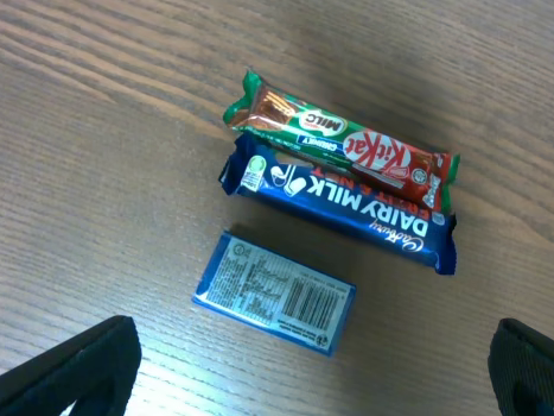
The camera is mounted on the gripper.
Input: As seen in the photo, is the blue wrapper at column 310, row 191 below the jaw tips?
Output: No.
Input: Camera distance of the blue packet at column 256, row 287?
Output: 195 millimetres.
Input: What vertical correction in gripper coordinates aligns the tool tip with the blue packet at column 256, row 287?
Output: Down by 52 millimetres.
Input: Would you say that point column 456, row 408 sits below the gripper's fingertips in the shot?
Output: Yes.
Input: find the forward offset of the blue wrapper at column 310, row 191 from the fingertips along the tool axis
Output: 125 millimetres.
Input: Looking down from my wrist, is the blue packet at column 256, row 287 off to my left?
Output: Yes.
